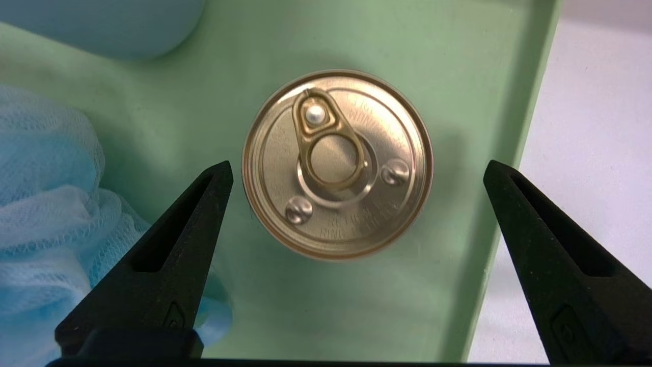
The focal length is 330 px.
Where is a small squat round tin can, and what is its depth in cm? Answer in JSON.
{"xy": [338, 153], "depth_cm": 11.7}
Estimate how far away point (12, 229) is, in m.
0.09
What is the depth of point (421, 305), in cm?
15.6
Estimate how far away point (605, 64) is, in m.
0.14
